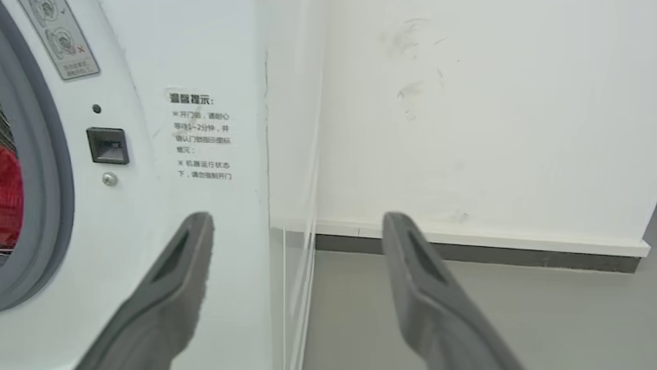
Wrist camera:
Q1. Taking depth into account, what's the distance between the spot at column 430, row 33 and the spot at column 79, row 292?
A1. 692 mm or so.

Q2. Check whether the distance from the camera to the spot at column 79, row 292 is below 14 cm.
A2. no

